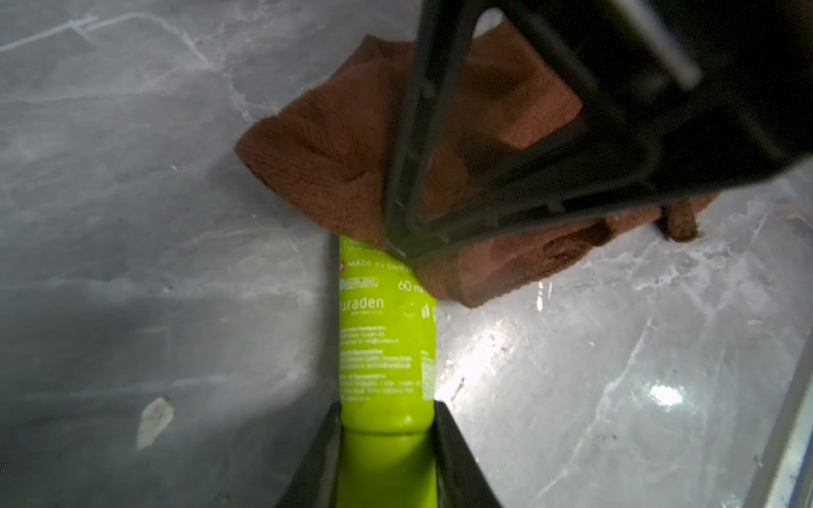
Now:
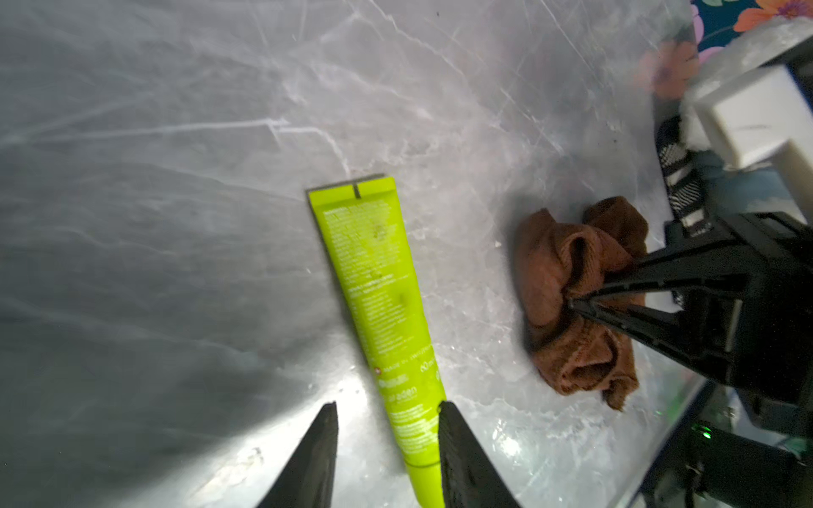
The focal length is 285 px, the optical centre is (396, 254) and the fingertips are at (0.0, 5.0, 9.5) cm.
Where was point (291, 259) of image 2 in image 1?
[146, 160]
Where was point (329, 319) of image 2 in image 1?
[220, 215]
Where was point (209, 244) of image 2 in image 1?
[31, 171]
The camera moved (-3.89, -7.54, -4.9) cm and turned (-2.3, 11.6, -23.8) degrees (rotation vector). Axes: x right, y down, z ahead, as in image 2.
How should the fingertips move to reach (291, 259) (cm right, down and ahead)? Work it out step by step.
In image 1: (146, 160)
Lens distortion: small
Without the rotation = (146, 160) rotated by (2.3, -11.6, 23.8) degrees = (98, -5)
Parallax in y = -5 - 259 = -264 px
Pixels from centre = -5 - 254 = -259 px
Depth = (focal length * move down - pixels from centre * move ahead) / parallax = (285 * (-7.54) - (-259) * (-4.9)) / (-264) = (-2148.9 - 1269.1) / (-264) = -3418 / (-264) = 12.9 cm
Right of the camera = (x - centre x) * depth / focal length = (291 - 396) * 12.9 / 285 = -4.8 cm
Down from the camera = (y - centre y) * depth / focal length = (259 - 254) * 12.9 / 285 = 0.2 cm
From the fingertips = (right, down, depth) - fingertips = (-4.8, 0.2, 12.9) - (0.0, 5.0, 9.5) = (-4.8, -4.8, 3.4) cm
Between the fingers? no
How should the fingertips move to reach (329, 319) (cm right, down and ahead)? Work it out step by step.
In image 1: (220, 215)
Lens distortion: small
Without the rotation = (220, 215) rotated by (2.3, -11.6, 23.8) degrees = (168, 104)
Parallax in y = 104 - 319 = -215 px
Pixels from centre = 104 - 254 = -150 px
Depth = (focal length * move down - pixels from centre * move ahead) / parallax = (285 * (-7.54) - (-150) * (-4.9)) / (-215) = (-2148.9 - 735) / (-215) = -2883.9 / (-215) = 13.4 cm
Right of the camera ~ -3.1 cm
Down from the camera ~ 2.9 cm
From the fingertips = (right, down, depth) - fingertips = (-3.1, 2.9, 13.4) - (0.0, 5.0, 9.5) = (-3.1, -2.1, 3.9) cm
Between the fingers? no
